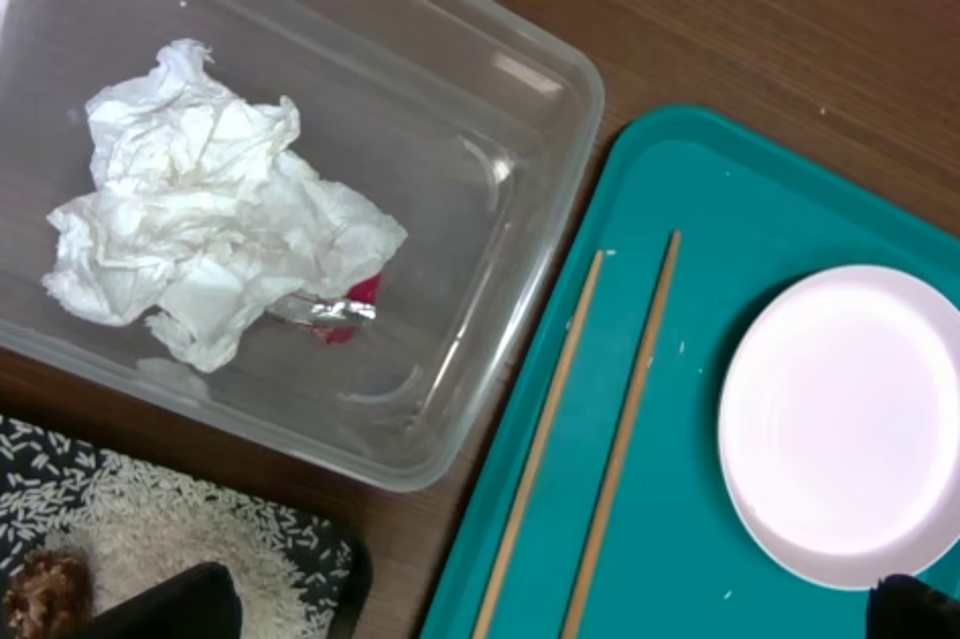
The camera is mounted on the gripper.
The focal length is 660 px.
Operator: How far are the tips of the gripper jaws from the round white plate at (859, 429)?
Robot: 13.8 inches
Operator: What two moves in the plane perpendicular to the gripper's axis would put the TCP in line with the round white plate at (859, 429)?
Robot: right: 7.2 inches, then down: 5.3 inches
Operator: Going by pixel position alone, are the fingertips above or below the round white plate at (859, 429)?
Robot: below
